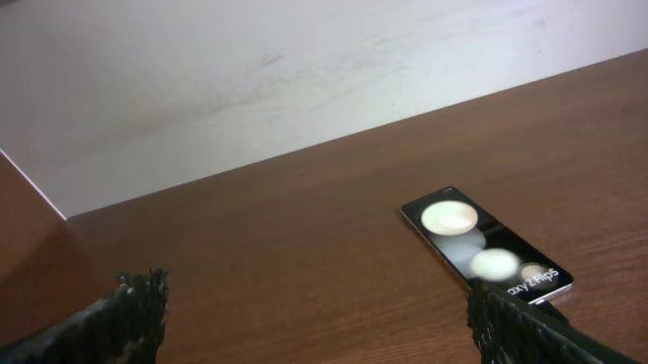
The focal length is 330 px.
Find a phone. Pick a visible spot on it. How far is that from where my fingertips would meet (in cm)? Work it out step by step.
Where the fingertips would meet: pixel (321, 298), depth ≈ 9.5 cm
Phone: pixel (487, 254), depth ≈ 29.7 cm
Forward = object depth - fingertip depth = 29.7 - 9.5 = 20.2 cm
Right of the fingertips ≈ 14.9 cm
Down from the fingertips ≈ 3.1 cm
Distance = √(forward² + right² + down²) = √(20.2² + 14.9² + 3.1²) = 25.3 cm
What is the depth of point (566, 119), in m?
0.457
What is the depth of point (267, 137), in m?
0.620
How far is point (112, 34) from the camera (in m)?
0.523
